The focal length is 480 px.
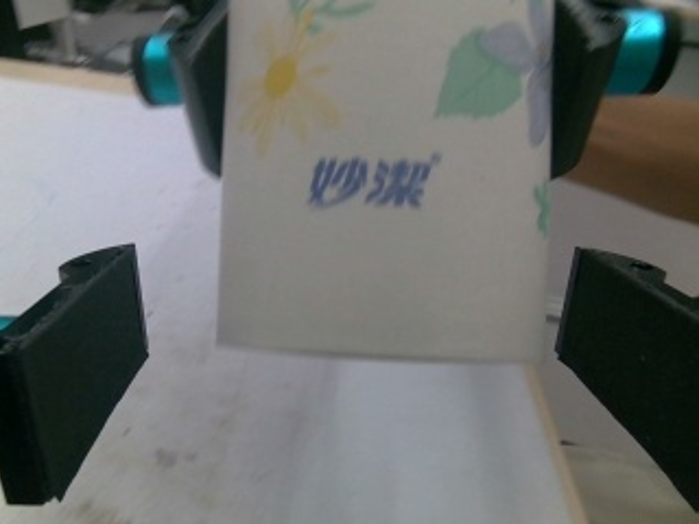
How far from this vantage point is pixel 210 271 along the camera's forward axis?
28.0cm

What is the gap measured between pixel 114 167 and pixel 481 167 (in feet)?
1.142

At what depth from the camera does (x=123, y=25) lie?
2.932 metres

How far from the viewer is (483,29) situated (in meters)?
0.090

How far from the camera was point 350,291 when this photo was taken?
0.294ft

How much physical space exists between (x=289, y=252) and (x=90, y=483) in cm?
14.4

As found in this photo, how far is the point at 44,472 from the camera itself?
61 millimetres

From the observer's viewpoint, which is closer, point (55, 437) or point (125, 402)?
point (55, 437)

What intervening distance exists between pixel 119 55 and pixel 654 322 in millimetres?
2088

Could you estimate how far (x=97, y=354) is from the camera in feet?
0.246

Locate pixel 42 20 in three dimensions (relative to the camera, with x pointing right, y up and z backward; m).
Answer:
(-1.357, 1.069, -1.970)

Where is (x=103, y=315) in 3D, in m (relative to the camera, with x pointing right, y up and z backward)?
(-0.042, -0.009, -0.077)

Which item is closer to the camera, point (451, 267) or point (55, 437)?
point (55, 437)

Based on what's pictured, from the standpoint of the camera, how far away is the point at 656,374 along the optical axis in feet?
0.255

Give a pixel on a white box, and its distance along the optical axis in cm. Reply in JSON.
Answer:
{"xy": [381, 186], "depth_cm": 8.9}

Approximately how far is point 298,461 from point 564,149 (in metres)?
0.152

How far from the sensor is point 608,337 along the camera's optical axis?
0.291ft

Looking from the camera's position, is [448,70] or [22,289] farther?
[22,289]
